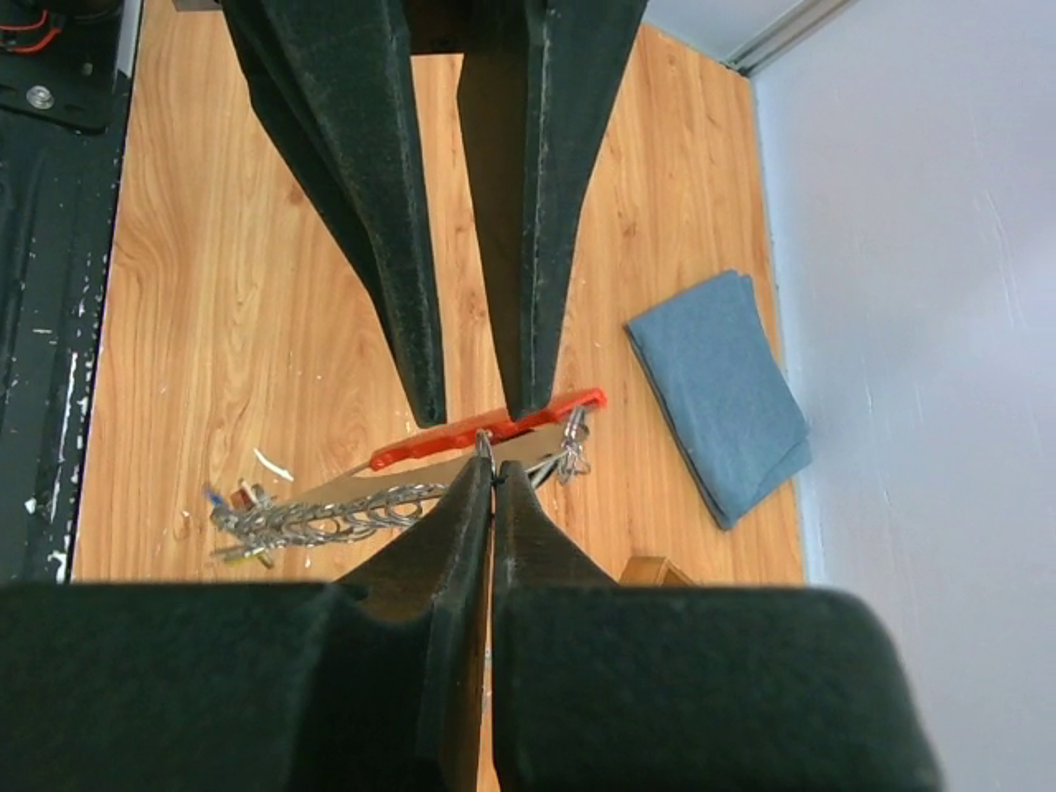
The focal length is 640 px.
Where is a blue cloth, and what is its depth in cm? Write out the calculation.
Pixel: (735, 419)
Edges: (683, 293), (772, 489)
Span in the image = √((772 - 683)² + (489 - 293)²) = 215 px
Actual span ≈ 23.4 cm
Depth = focal length × actual span / span in the image = 640 × 23.4 / 215 = 69.7 cm
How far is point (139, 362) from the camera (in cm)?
41.3
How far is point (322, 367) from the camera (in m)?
0.478
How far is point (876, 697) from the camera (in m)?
0.030
